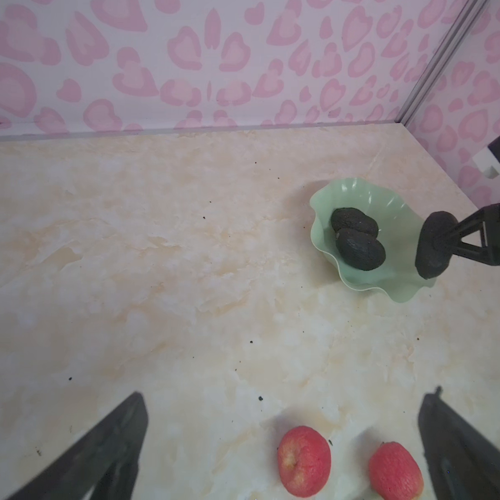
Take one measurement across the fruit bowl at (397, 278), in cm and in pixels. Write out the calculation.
Real size ≈ 21.4 cm
Edges: (329, 183), (416, 292)
Size in pixels = √((416 - 329)² + (292 - 183)²) = 139 px
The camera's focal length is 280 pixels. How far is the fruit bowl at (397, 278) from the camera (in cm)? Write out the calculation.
Distance = focal length · real size / size in pixels = 280 · 21.4 / 139 = 43.1 cm
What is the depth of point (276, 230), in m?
0.478
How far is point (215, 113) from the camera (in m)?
0.585
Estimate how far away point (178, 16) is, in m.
0.435
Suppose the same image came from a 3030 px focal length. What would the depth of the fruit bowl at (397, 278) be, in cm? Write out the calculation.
Distance = focal length · real size / size in pixels = 3030 · 21.4 / 139 = 466.5 cm
